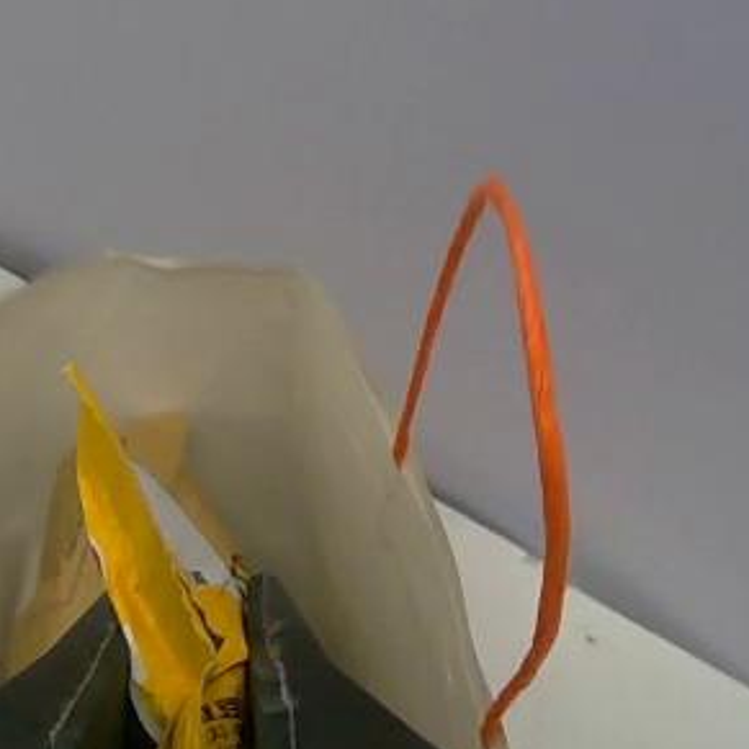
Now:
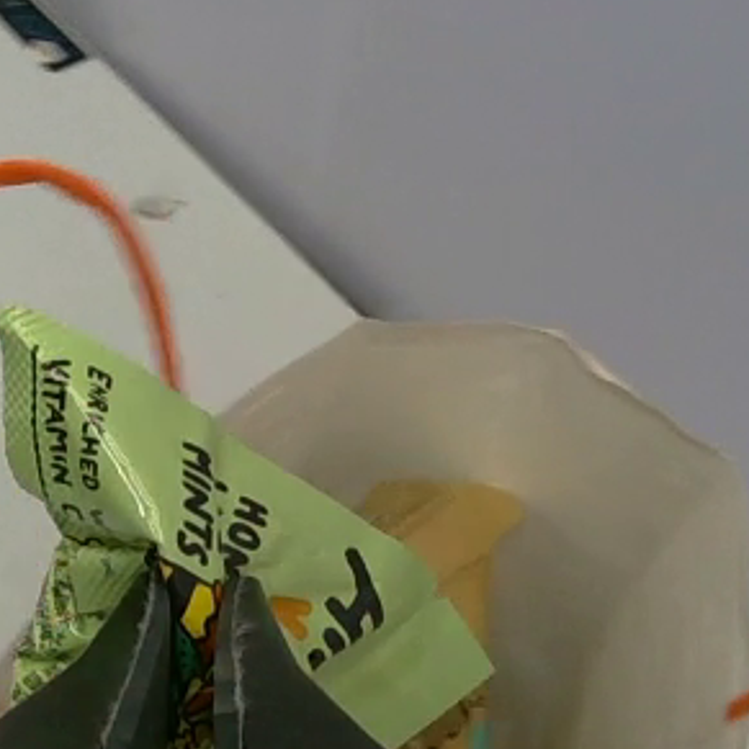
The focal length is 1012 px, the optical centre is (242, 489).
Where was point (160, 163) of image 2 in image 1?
out of view
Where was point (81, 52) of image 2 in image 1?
out of view
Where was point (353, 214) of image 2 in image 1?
[39, 217]
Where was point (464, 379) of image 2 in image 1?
[62, 297]
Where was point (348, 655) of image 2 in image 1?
moved
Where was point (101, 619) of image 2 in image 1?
on the gripper
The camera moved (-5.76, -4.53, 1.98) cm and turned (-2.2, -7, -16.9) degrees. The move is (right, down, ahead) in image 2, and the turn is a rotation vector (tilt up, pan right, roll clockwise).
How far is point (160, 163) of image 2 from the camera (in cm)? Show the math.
In image 1: out of view, so can't triangulate
Depth by eye ≈ 68.1 cm
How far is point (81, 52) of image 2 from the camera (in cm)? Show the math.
In image 1: out of view, so can't triangulate
Depth by eye ≈ 73.7 cm
